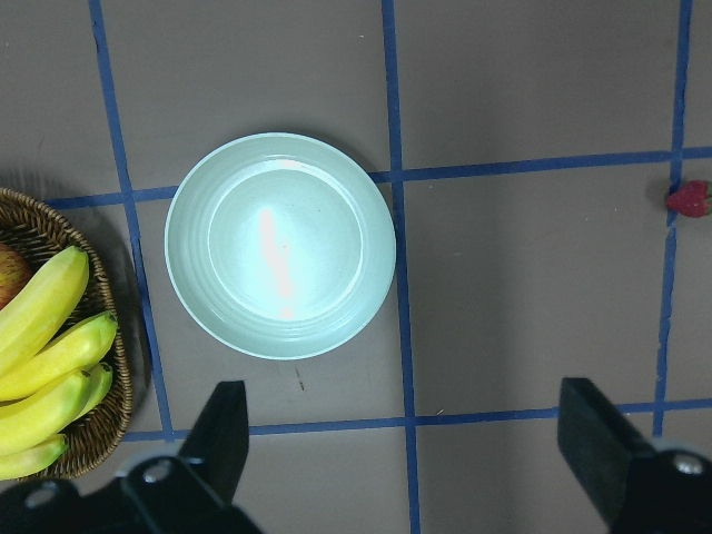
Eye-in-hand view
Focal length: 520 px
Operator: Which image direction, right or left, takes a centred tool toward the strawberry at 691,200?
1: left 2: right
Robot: 2
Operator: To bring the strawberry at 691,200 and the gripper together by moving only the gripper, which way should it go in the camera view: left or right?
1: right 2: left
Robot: 1
